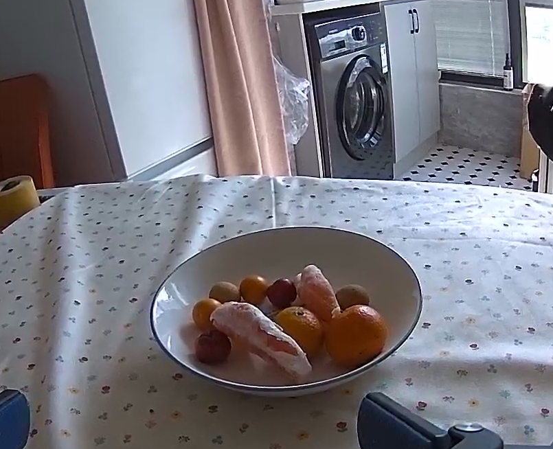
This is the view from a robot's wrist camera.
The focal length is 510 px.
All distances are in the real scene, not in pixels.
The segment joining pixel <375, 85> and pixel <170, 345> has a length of 2.01 m.
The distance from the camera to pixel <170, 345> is 0.36 m.
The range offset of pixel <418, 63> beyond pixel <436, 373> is 2.19 m.
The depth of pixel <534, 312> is 0.39 m.
